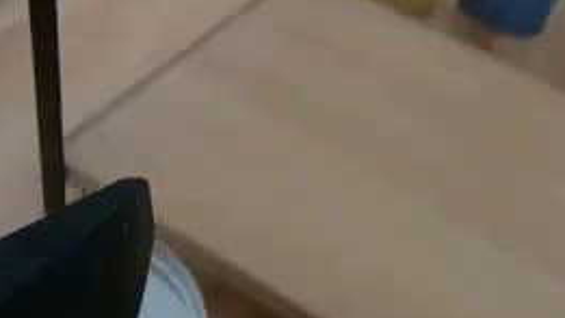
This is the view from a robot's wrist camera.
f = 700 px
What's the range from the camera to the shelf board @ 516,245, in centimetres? 28.7 centimetres
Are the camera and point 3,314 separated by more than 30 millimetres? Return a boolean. true
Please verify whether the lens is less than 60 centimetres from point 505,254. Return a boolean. true
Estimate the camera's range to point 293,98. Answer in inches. 12.8 inches
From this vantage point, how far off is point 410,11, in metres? 0.460 metres
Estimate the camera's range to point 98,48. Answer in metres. 0.391 metres
